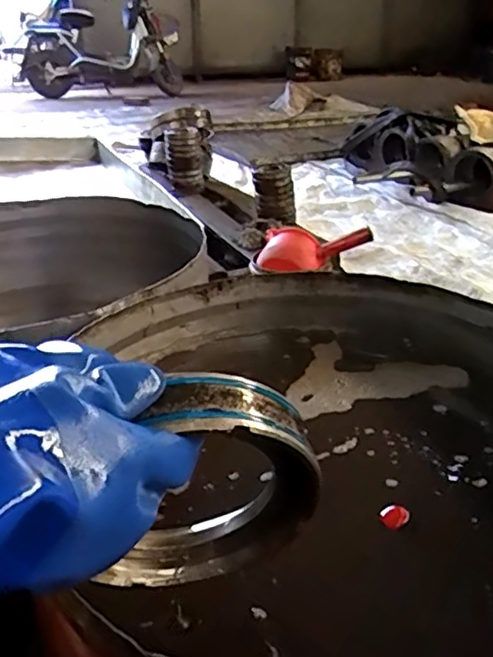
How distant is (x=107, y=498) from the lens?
271 millimetres

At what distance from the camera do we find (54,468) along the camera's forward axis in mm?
253

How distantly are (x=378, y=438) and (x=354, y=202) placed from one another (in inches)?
55.80

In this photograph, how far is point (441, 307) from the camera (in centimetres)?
74.1

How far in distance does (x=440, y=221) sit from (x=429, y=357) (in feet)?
3.706

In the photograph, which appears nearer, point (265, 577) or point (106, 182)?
point (265, 577)

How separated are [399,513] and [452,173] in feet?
5.063

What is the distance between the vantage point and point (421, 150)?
1.920m

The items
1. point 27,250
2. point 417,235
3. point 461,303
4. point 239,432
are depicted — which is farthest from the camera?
point 417,235

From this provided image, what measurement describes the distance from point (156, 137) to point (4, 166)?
2.028ft

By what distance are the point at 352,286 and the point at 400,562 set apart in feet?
1.251

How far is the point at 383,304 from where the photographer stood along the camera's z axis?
785 millimetres

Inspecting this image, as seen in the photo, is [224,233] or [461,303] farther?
[224,233]

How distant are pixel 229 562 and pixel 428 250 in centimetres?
139.1

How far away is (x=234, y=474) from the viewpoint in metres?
0.589

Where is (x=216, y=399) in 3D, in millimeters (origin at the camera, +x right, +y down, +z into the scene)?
(-16, 39, 341)

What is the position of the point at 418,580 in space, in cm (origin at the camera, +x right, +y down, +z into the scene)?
(13.8, 20.2, 49.5)

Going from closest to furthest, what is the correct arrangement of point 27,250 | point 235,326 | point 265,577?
point 265,577, point 235,326, point 27,250

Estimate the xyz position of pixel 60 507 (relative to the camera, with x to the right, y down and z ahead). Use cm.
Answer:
(-7.5, 7.2, 25.0)

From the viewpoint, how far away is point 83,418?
10.75 inches

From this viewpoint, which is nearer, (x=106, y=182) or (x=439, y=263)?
(x=439, y=263)

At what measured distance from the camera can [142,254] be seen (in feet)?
3.745

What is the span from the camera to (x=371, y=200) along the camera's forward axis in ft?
6.366
